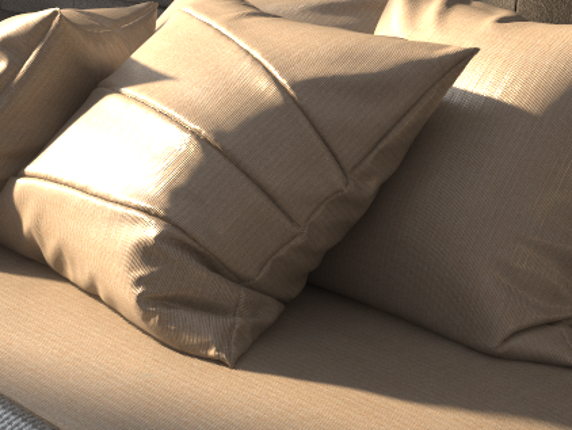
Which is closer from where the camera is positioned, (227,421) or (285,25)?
(227,421)

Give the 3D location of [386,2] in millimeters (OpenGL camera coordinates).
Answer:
(171, 365, -2030)

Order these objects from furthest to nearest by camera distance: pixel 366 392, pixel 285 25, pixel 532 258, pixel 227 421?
1. pixel 285 25
2. pixel 532 258
3. pixel 366 392
4. pixel 227 421

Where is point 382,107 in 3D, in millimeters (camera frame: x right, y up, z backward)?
(125, 138, -1547)

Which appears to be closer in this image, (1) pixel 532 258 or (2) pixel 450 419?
(2) pixel 450 419

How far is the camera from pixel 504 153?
157 centimetres

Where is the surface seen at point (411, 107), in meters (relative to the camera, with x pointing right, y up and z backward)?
(0.16, 0.14, -1.56)

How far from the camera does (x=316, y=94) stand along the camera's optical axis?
155 centimetres

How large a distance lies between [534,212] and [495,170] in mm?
76

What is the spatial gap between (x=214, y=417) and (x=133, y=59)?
0.65m

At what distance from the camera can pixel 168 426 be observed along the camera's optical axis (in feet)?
4.18

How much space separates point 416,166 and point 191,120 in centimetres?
31

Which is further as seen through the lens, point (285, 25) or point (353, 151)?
point (285, 25)

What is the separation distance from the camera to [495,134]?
5.19 feet

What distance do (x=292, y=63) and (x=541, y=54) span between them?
35 cm

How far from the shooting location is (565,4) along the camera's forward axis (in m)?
2.27

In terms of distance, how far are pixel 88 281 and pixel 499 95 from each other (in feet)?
1.94

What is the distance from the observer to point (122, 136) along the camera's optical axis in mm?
1604

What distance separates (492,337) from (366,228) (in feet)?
0.83

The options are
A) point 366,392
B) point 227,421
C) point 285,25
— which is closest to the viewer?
point 227,421

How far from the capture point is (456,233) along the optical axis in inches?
61.8

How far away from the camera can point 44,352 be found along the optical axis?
146cm

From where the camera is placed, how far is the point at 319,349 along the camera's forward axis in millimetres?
1529
